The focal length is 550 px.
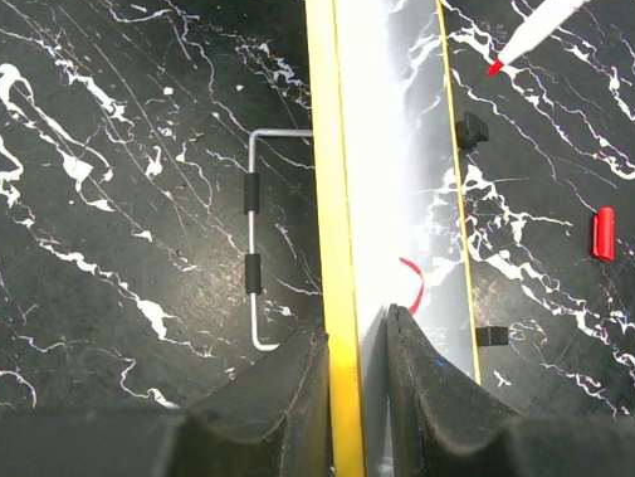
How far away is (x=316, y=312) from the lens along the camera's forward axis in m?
0.374

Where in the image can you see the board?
(385, 134)

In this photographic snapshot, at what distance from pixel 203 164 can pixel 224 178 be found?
0.017 m

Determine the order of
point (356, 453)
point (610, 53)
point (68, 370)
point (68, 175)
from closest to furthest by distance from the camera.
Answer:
1. point (356, 453)
2. point (68, 370)
3. point (68, 175)
4. point (610, 53)

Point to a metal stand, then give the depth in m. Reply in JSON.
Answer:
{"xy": [252, 271], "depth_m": 0.371}

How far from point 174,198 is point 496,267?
236 millimetres

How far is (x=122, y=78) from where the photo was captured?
38.8cm

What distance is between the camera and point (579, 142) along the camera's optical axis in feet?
1.399

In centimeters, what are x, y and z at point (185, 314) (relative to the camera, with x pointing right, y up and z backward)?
(-8.5, -4.9, -36.4)

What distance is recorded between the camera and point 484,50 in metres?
0.430

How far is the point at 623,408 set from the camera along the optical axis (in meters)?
0.390

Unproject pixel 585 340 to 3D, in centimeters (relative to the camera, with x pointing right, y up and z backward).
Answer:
(20.5, -7.8, -39.6)

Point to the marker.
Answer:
[568, 0]

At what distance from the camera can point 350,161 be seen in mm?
121

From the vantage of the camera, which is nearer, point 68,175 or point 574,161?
point 68,175

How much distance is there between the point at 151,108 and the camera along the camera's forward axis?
1.268 ft

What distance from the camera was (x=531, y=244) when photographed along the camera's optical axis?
1.327 feet

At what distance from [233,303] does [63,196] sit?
12.9 cm

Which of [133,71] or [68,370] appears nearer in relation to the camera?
[68,370]

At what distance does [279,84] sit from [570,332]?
28.6 centimetres
